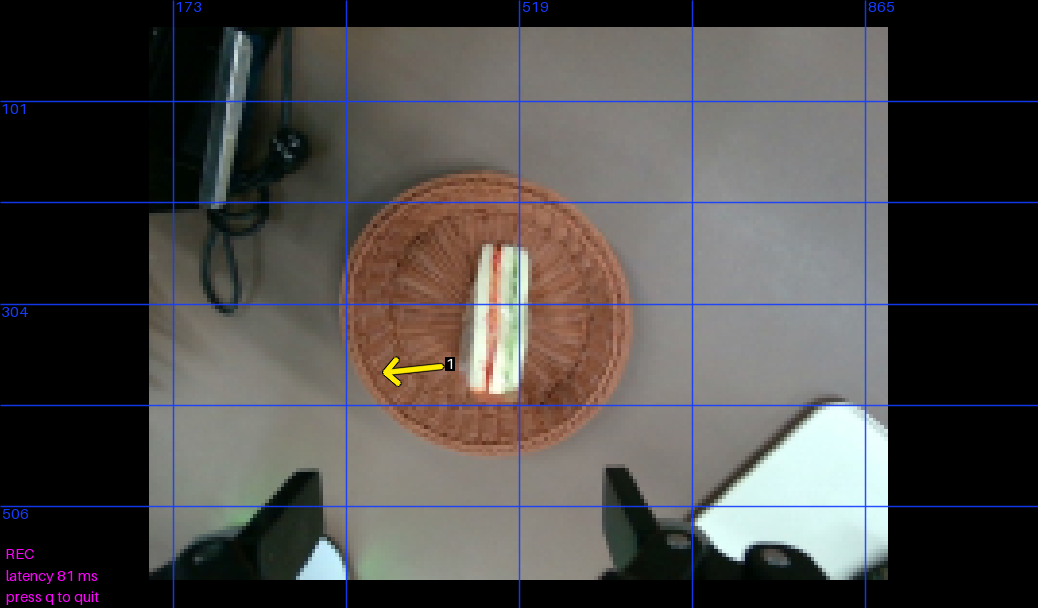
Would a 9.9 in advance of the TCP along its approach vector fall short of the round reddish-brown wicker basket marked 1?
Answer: yes
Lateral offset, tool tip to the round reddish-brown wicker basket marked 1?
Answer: 5 in left
